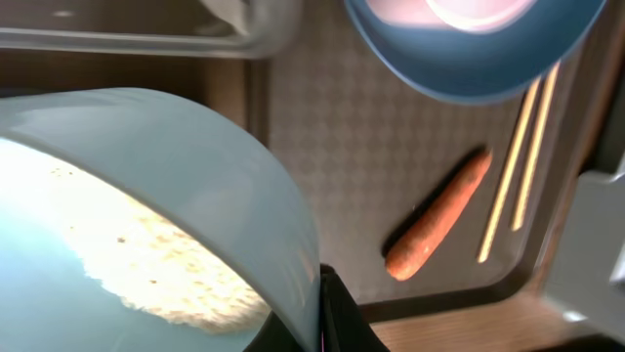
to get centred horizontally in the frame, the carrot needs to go left.
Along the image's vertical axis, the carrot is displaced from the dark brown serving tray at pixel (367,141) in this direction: down.
